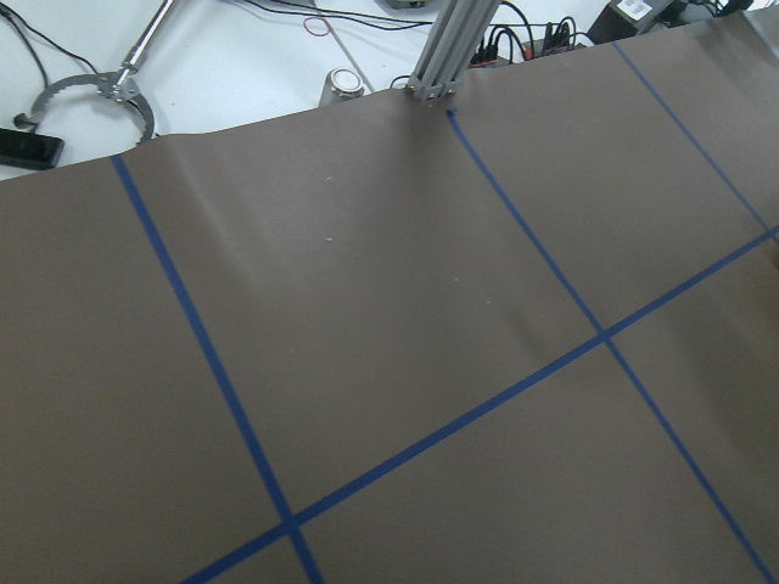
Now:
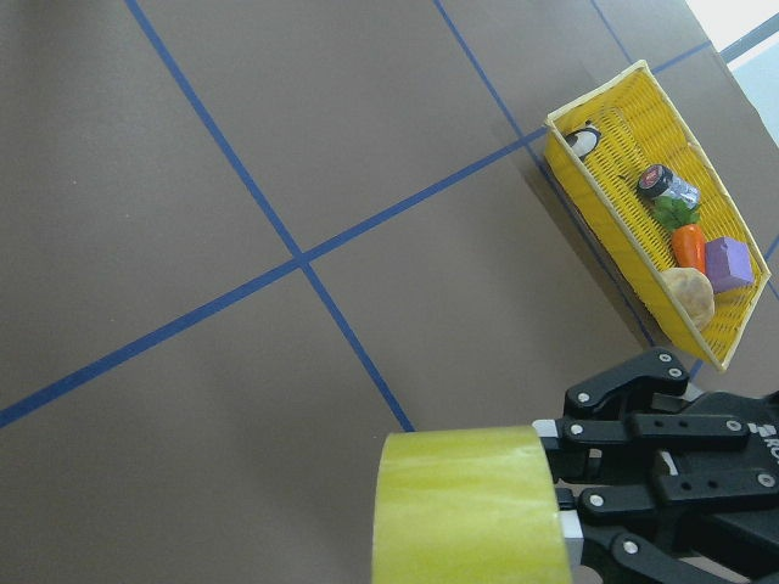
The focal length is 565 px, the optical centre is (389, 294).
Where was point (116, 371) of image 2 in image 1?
[499, 412]
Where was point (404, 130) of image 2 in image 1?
[670, 230]
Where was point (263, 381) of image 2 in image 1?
[595, 428]
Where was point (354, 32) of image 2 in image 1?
[621, 156]
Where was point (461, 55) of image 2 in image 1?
[707, 164]
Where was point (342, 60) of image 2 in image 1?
[615, 179]
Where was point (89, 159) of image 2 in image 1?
[465, 264]
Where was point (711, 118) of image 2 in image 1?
out of view
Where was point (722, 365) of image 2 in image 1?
out of view
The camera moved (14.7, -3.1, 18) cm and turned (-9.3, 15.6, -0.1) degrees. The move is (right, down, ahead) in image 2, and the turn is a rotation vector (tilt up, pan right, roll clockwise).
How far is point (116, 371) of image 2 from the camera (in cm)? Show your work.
In image 1: (499, 412)
Lens distortion: small
With the camera's turn undone = (499, 412) rotated by (9.3, -15.6, 0.1) degrees = (343, 317)
Shift in x = 343 - 116 = 227 px
Pixels from centre = 343 - 389 = -46 px
Depth = (focal length * move right - pixels from centre * move ahead) / shift = (565 * 14.7 - (-46) * 18) / 227 = (8305.5 - (-828)) / 227 = 9133.5 / 227 = 40.2 cm
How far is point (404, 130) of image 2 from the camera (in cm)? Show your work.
In image 1: (670, 230)
Lens distortion: small
With the camera's turn undone = (670, 230) rotated by (9.3, -15.6, 0.1) degrees = (503, 145)
Shift in x = 503 - 404 = 99 px
Pixels from centre = 503 - 389 = 114 px
Depth = (focal length * move right - pixels from centre * move ahead) / shift = (565 * 14.7 - 114 * 18) / 99 = (8305.5 - 2052) / 99 = 6253.5 / 99 = 63.2 cm
